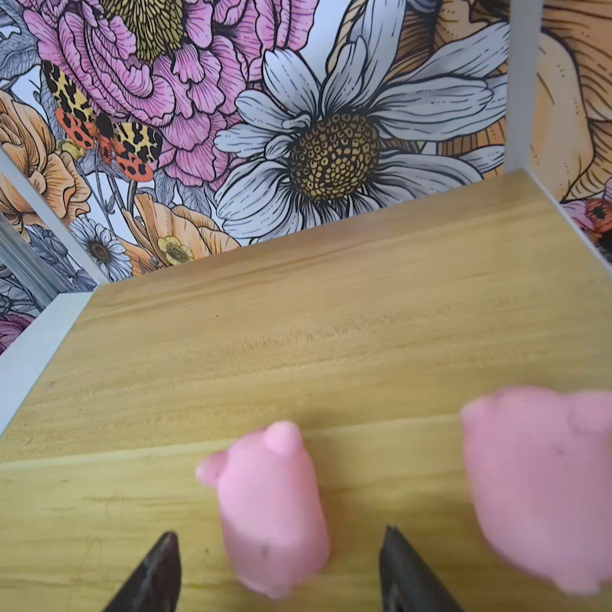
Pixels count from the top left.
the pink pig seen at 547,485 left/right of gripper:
Right.
